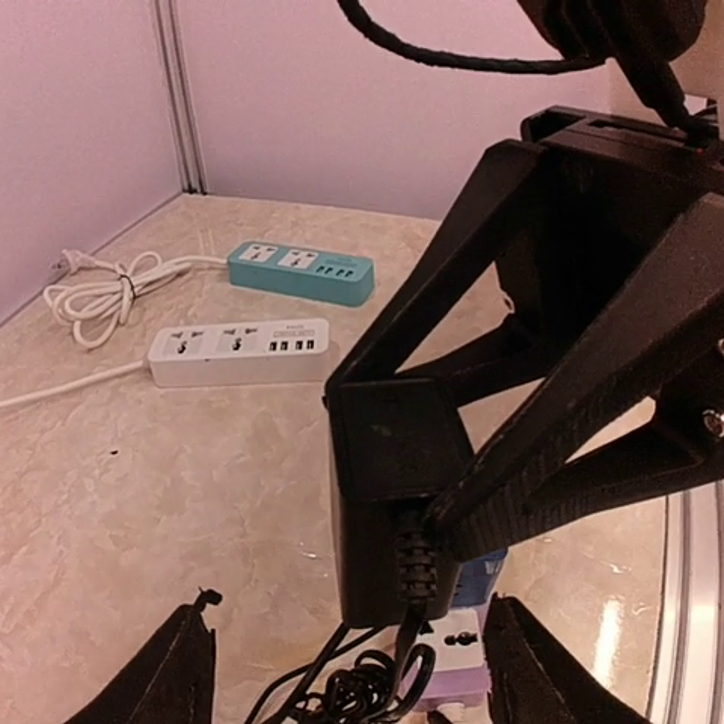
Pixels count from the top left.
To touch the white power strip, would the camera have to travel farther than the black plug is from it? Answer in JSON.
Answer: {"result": "yes"}
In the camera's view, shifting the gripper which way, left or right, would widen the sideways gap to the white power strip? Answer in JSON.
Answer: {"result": "right"}
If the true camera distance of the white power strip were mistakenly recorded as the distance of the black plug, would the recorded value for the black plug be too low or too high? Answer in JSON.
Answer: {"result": "too high"}
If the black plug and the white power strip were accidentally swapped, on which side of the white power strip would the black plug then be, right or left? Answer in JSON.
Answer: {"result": "left"}
